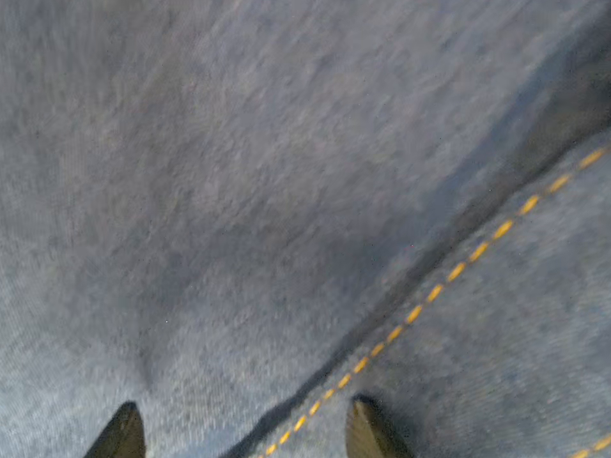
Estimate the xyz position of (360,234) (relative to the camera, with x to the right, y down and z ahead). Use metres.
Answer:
(0.010, 0.001, 0.091)

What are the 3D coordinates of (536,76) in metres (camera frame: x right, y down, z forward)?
(0.039, -0.025, 0.077)

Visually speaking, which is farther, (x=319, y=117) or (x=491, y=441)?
(x=491, y=441)

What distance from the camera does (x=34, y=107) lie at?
8.6 cm

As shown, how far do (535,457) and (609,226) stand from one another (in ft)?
0.171

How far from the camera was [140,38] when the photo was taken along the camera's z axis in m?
0.079

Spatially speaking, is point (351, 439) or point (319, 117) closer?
point (319, 117)

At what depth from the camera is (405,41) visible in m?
0.077

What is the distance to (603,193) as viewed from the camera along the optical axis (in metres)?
0.083

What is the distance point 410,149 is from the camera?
8.5cm

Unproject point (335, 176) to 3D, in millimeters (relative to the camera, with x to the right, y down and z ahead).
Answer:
(5, -10, 87)

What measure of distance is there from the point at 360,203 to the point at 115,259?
5.7cm

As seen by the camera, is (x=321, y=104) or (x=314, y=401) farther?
(x=314, y=401)

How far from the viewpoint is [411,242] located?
91 mm

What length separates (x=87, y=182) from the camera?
0.091m

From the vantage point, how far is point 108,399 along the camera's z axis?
110 mm

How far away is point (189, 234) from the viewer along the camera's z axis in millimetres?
93

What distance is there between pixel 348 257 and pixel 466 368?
1.34 inches

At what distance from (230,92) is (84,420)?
0.090 m

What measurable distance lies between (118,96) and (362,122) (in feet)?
0.165
